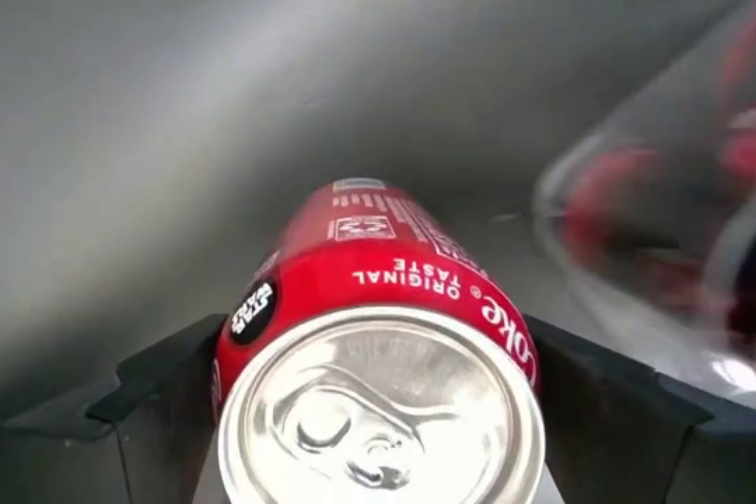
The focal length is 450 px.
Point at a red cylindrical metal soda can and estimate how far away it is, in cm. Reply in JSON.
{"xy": [374, 380], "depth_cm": 7.1}
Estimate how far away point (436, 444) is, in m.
0.073
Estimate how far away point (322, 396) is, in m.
0.072
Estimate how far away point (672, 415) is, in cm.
6.1
